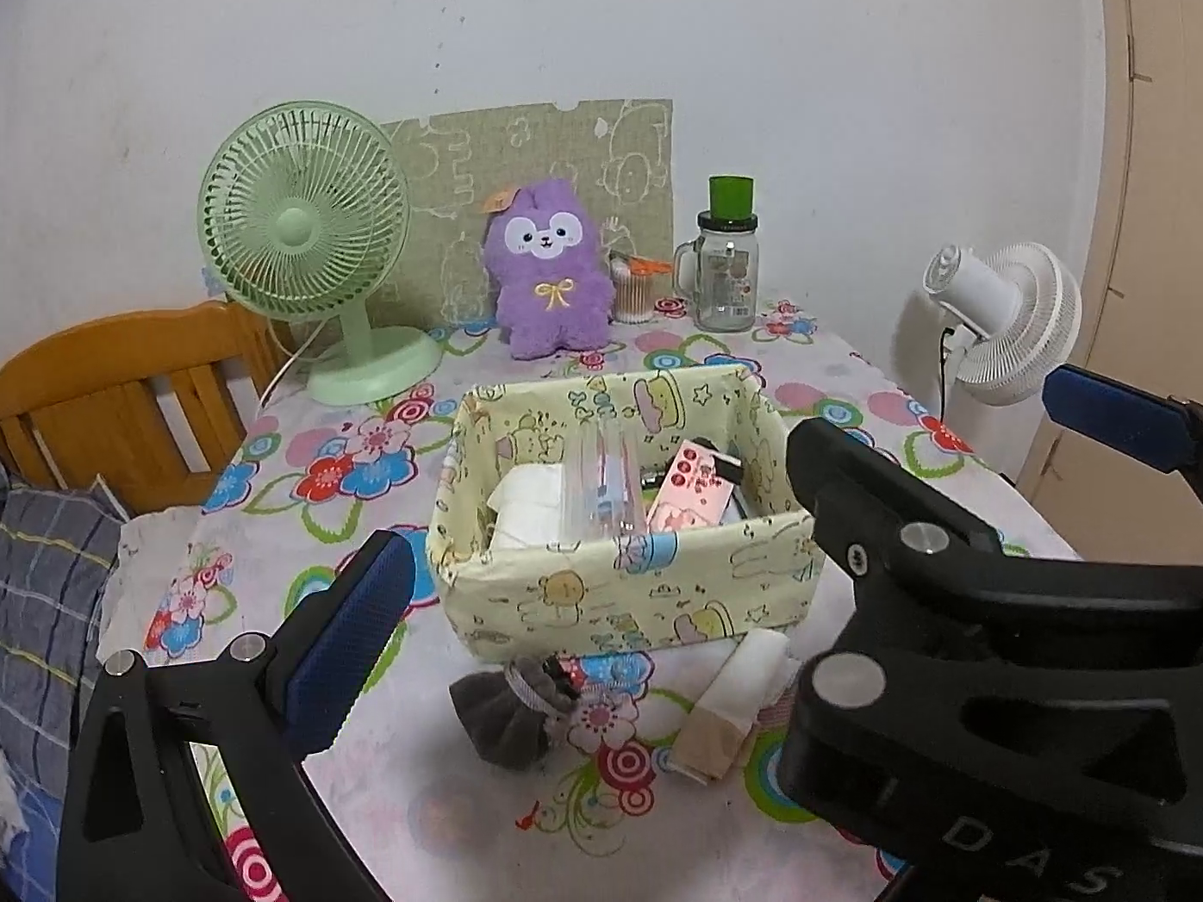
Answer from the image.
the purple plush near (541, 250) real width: 12.2 cm
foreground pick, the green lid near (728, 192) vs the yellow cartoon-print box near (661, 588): the yellow cartoon-print box
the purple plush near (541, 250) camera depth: 57.7 cm
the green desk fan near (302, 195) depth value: 37.3 cm
